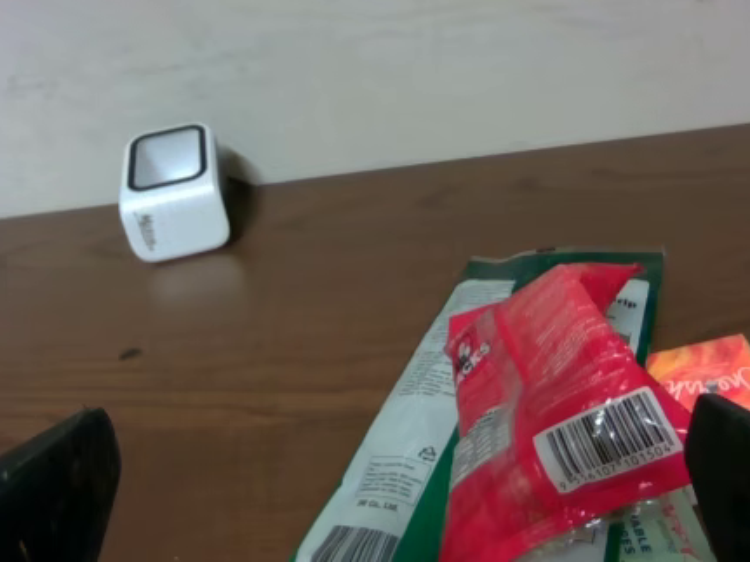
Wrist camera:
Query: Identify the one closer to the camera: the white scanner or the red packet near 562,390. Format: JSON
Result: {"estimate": "red packet"}
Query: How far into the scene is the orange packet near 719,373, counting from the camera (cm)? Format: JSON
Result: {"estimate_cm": 26.4}
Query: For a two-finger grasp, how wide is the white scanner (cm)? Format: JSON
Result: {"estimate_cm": 9.1}
